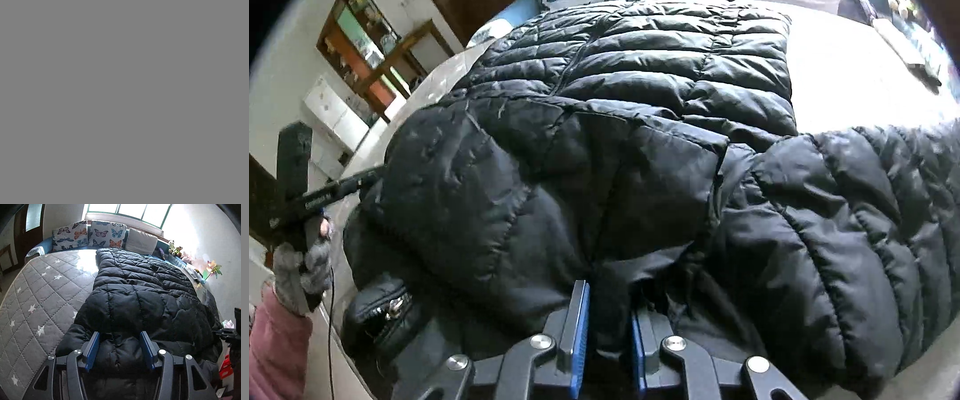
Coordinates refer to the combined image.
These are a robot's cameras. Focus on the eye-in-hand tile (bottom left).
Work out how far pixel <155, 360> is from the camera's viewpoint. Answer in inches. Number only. 2.5
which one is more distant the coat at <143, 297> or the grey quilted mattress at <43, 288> grey quilted mattress
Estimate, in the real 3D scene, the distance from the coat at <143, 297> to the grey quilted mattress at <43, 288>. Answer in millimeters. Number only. 238
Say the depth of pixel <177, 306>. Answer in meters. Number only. 0.154
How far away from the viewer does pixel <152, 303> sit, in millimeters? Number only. 141
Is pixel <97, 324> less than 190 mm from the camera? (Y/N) Y.
